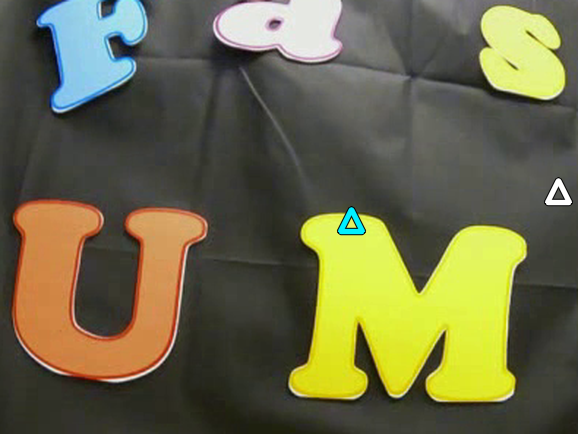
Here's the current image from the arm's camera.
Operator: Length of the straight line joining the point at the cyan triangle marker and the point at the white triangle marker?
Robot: 35.7 centimetres
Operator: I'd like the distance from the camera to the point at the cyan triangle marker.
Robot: 65.6 centimetres
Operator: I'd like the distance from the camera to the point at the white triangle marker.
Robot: 68.0 centimetres
